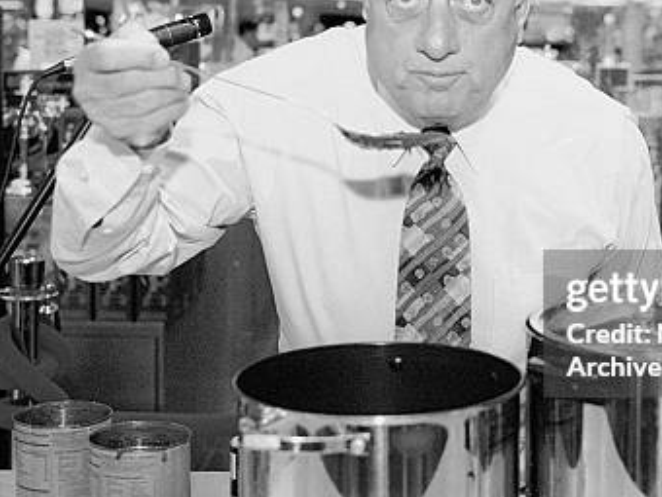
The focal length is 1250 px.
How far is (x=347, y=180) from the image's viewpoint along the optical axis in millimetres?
1602

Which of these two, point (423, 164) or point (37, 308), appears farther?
point (37, 308)

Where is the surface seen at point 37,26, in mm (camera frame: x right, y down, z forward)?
(-1105, -841, 4791)

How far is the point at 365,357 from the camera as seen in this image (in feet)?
3.36

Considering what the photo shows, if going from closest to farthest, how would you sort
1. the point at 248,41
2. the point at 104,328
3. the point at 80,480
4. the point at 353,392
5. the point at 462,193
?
1. the point at 353,392
2. the point at 80,480
3. the point at 462,193
4. the point at 104,328
5. the point at 248,41

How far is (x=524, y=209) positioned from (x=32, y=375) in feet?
2.07

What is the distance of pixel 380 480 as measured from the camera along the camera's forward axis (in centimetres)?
85

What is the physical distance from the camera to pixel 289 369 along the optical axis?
3.28 feet

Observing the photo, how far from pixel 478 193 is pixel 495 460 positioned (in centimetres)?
72

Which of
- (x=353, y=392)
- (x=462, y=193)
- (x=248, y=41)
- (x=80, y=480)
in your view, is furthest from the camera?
(x=248, y=41)

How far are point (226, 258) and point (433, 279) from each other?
245 cm

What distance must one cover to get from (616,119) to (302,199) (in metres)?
0.45

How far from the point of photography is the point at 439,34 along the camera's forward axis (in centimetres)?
116

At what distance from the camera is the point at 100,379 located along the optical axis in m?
3.40

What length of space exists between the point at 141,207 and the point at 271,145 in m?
0.40

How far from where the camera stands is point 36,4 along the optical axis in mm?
9702

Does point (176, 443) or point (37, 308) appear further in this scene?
point (37, 308)

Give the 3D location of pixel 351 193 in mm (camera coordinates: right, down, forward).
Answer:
(26, -70, 1602)

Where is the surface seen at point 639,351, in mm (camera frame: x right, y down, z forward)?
(221, 74, 884)

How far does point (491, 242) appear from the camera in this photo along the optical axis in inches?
60.7

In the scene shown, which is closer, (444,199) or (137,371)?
(444,199)

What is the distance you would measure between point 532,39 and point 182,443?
12.4 meters

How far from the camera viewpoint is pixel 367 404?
40.8 inches
